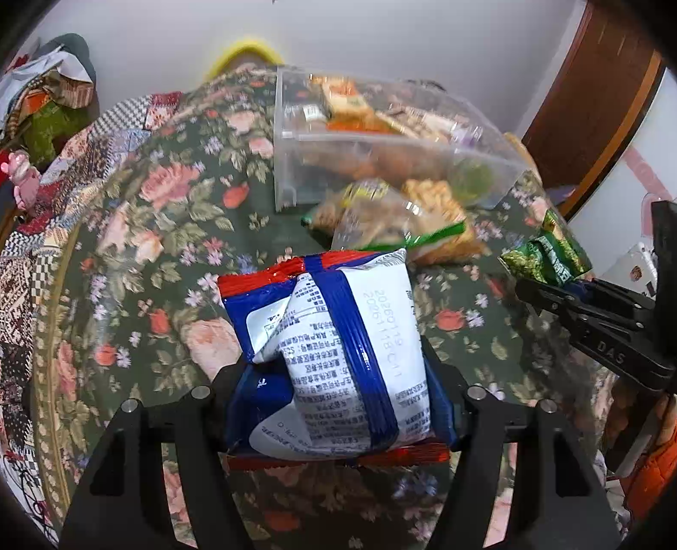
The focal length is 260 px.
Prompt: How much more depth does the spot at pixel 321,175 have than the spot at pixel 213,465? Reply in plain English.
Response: The difference in camera distance, the spot at pixel 321,175 minus the spot at pixel 213,465, is 5.8 inches.

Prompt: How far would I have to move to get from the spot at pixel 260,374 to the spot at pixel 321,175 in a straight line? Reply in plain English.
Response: Measured in 3D, the distance from the spot at pixel 260,374 to the spot at pixel 321,175 is 6.2 inches.

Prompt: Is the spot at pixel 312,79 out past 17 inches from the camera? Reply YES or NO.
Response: NO.

